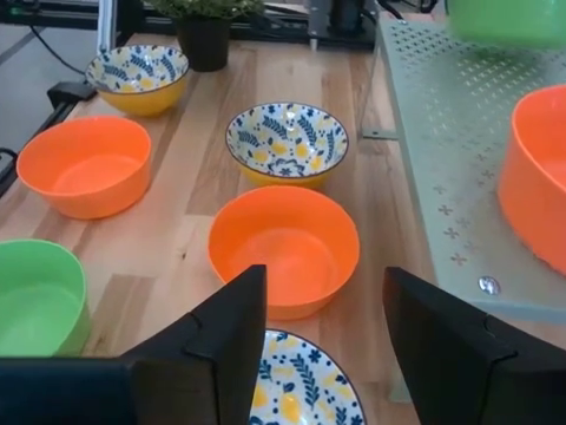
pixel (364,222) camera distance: 38 centimeters
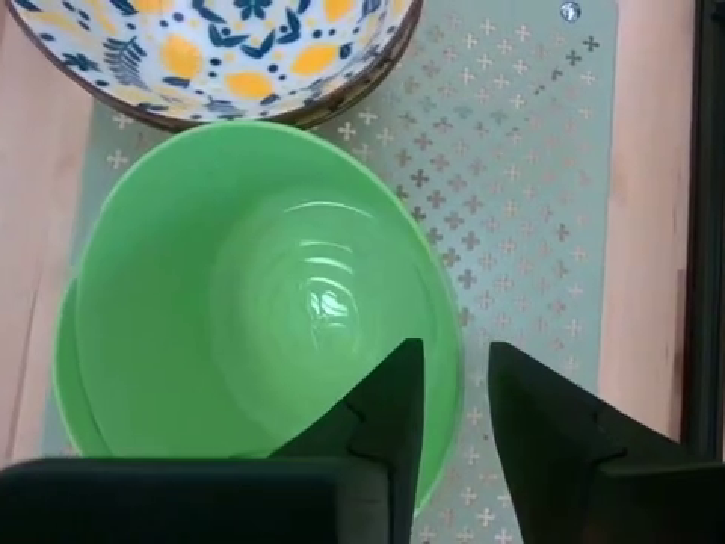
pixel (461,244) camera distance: 34 centimeters
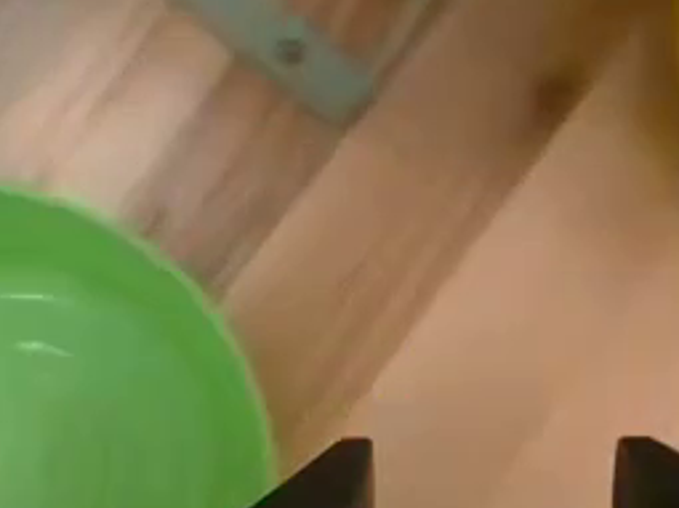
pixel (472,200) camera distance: 23 centimeters
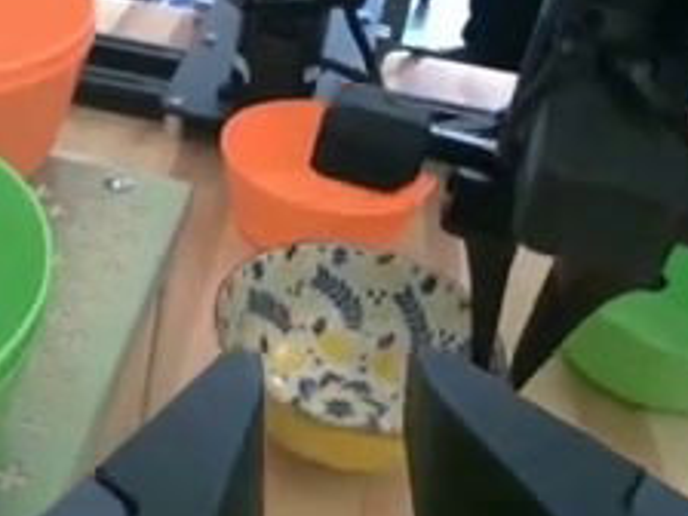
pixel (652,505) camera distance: 7 centimeters
